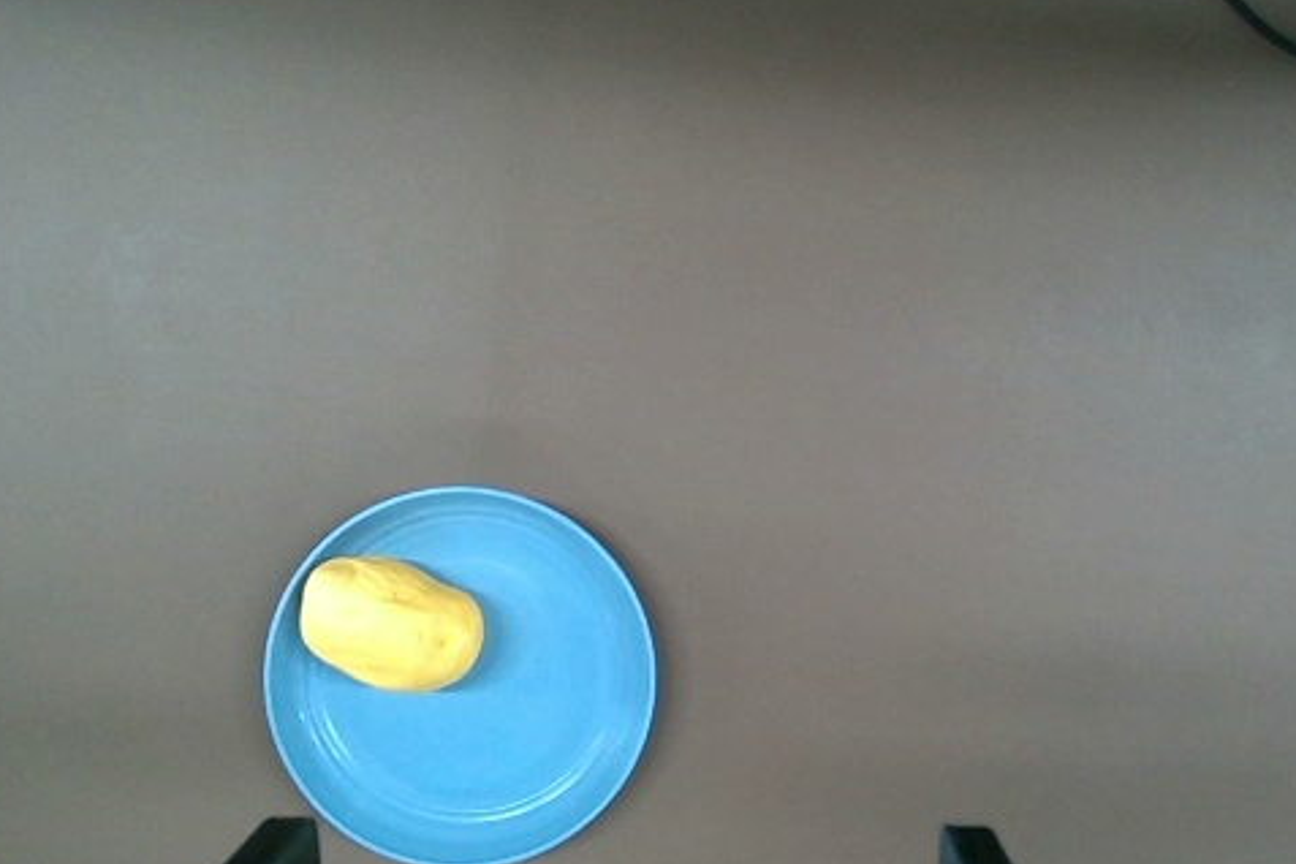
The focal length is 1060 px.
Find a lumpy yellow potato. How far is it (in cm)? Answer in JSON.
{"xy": [384, 623], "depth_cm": 50.3}
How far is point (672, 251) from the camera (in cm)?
55.9
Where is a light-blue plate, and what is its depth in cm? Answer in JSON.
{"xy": [487, 772], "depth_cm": 55.3}
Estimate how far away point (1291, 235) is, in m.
0.574
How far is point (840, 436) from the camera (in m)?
0.566
